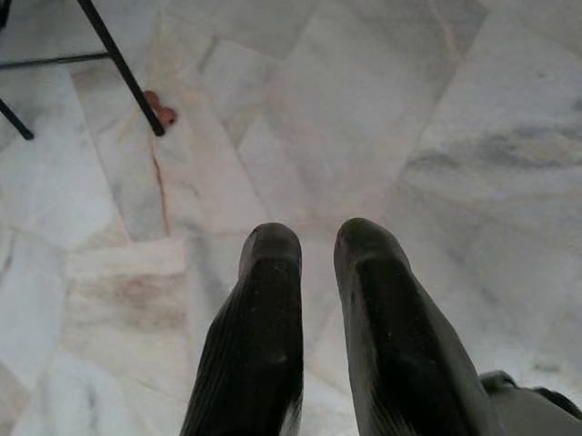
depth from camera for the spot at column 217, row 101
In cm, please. 80.4
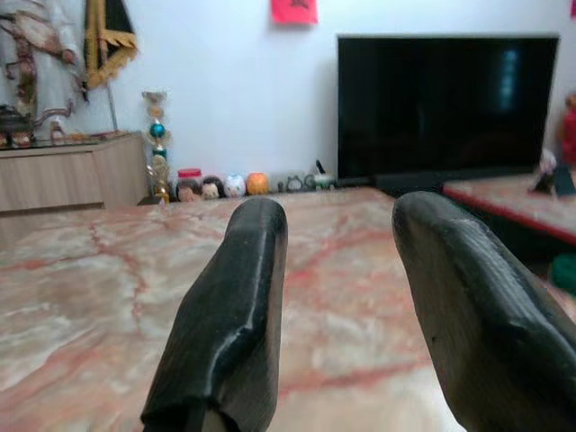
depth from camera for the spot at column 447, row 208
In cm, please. 8.4
